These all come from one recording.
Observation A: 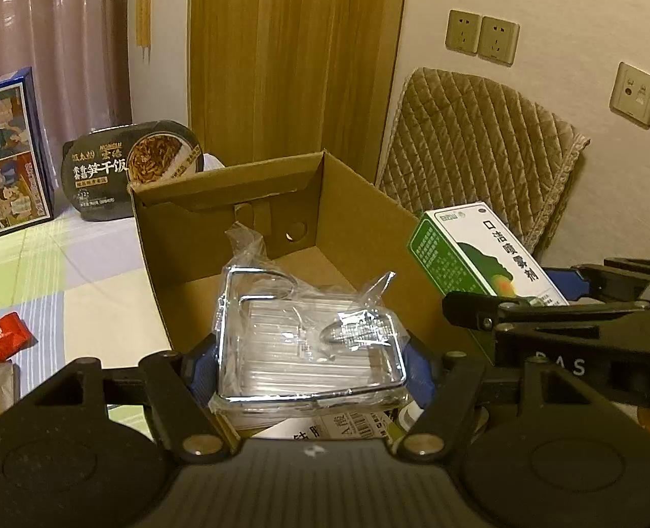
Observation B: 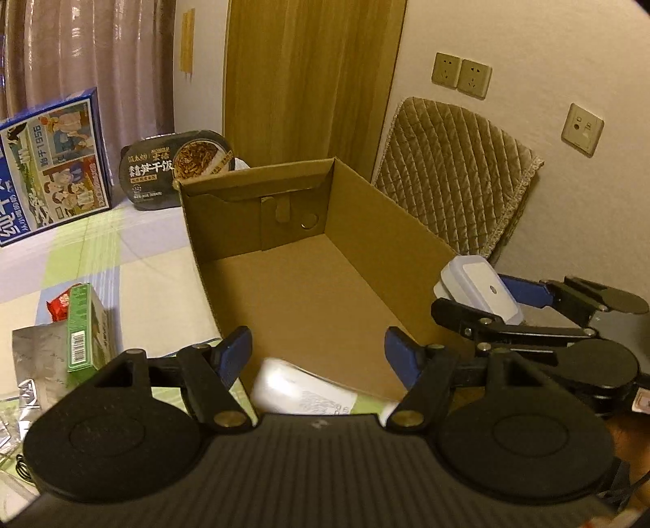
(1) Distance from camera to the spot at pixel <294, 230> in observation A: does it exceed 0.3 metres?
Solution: Yes
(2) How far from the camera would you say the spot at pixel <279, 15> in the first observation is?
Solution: 0.593 metres
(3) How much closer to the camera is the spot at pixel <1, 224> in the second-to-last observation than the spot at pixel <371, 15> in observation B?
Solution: 0.193 metres
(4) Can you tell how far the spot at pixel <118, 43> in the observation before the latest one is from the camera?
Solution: 1.027 metres
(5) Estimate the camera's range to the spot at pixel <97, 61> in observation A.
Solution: 1.013 metres
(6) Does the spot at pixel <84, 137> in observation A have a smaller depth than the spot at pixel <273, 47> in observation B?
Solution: Yes
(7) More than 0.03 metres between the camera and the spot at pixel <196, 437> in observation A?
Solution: Yes
